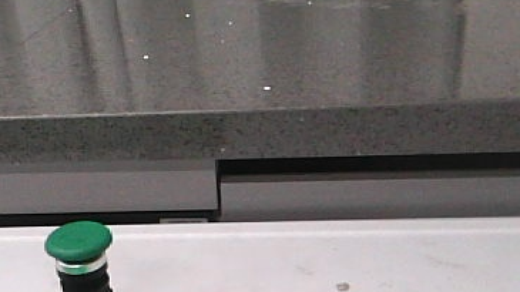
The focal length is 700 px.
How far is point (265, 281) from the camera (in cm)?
48.3
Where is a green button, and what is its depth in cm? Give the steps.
Pixel: (76, 242)
Opposite edges: (46, 242), (111, 242)
Apparent span = 111 - 46 = 65 px
Physical span ≈ 3.7 cm
Distance = focal length * physical span / apparent span = 700 * 3.7 / 65 = 39.8 cm
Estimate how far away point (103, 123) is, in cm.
52.8
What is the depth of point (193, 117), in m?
0.519
